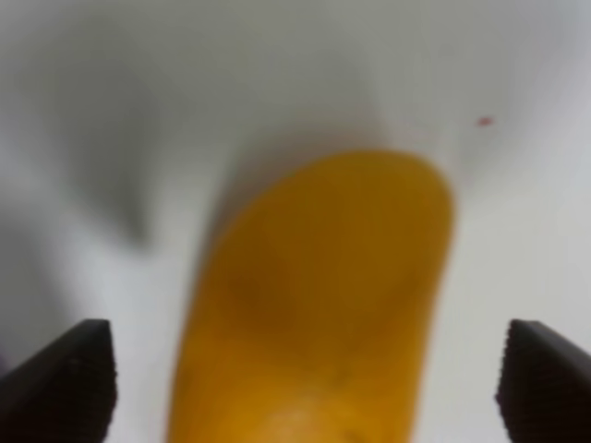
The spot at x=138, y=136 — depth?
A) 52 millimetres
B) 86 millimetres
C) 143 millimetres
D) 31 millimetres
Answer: C
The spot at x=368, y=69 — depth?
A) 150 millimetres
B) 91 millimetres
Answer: A
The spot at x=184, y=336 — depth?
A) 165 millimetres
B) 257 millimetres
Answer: A
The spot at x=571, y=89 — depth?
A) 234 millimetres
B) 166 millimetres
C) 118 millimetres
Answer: B
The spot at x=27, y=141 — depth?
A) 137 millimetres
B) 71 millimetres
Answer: A
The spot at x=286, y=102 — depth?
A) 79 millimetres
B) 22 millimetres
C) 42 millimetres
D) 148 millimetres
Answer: D
